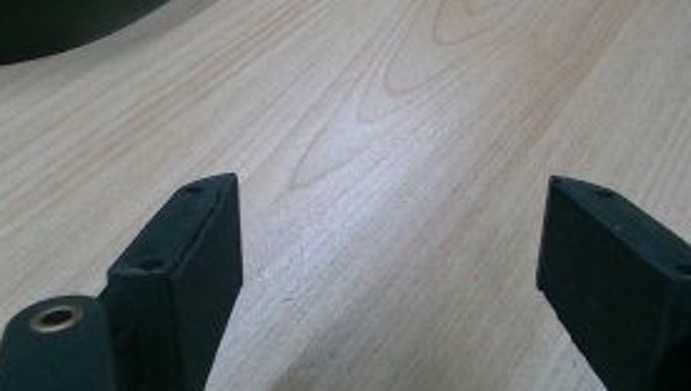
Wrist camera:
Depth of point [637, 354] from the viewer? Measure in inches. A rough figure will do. I'd estimate 3 in.
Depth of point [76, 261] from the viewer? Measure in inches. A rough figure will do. I'd estimate 5 in.
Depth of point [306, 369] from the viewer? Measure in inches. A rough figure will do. I'd estimate 5 in.
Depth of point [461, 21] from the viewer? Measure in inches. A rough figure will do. I'd estimate 8 in.
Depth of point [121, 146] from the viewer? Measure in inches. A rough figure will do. I'd estimate 6 in.
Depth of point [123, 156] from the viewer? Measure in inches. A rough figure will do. I'd estimate 6 in.
